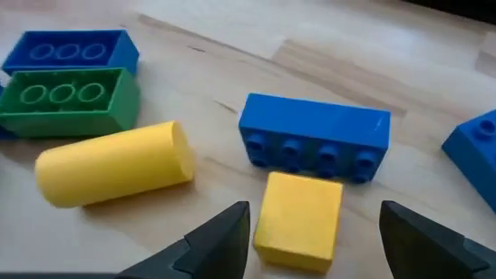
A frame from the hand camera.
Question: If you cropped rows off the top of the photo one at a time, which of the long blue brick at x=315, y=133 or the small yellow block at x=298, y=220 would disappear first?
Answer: The long blue brick

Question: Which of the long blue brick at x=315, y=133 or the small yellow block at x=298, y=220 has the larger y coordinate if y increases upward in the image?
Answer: The long blue brick

